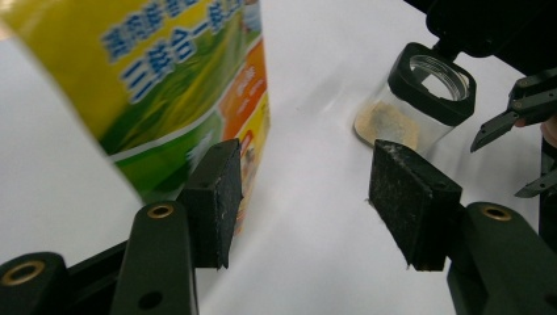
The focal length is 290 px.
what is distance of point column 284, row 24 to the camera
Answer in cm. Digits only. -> 36.6
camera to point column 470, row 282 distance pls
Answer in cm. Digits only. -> 6.4
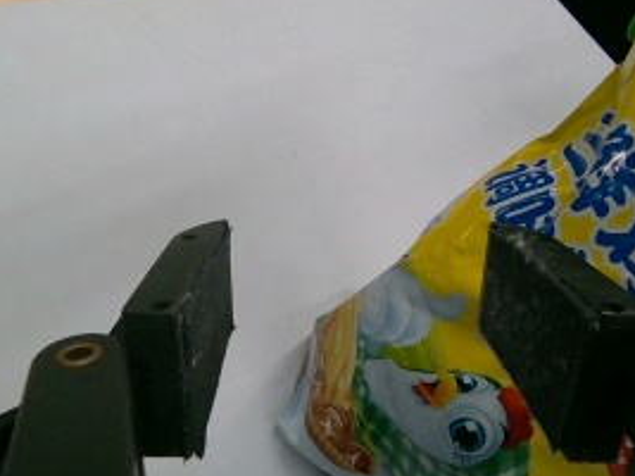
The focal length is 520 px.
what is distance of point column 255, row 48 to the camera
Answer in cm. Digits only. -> 31.7
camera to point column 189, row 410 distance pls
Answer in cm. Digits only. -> 7.5
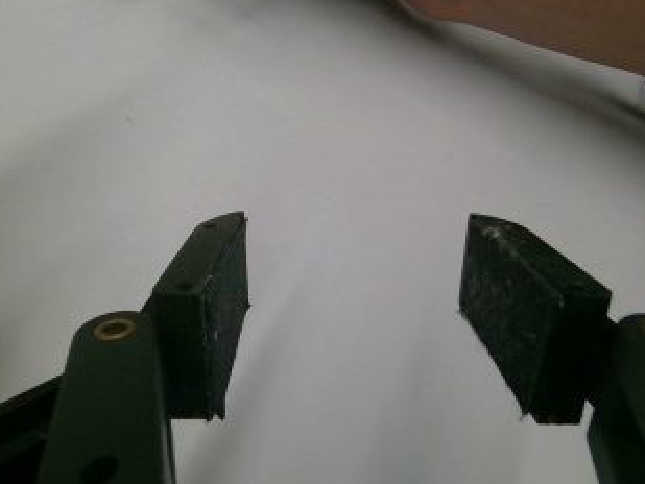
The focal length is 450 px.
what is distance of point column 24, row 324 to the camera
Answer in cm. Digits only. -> 14.7
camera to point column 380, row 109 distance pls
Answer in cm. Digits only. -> 25.2
